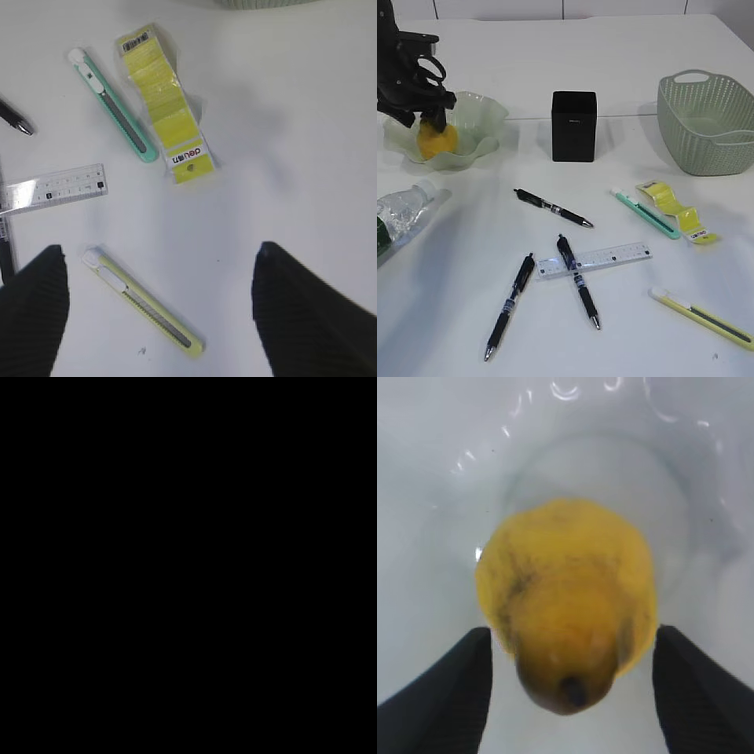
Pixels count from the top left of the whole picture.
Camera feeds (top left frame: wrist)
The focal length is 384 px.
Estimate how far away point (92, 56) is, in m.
0.37
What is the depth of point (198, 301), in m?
0.33
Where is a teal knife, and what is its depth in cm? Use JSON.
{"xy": [110, 106], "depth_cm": 35.0}
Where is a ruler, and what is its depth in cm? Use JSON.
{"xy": [25, 193], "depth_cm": 36.8}
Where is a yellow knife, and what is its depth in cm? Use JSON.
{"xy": [144, 301], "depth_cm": 33.2}
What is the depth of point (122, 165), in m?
0.35
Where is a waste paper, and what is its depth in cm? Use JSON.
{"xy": [163, 106], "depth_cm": 33.9}
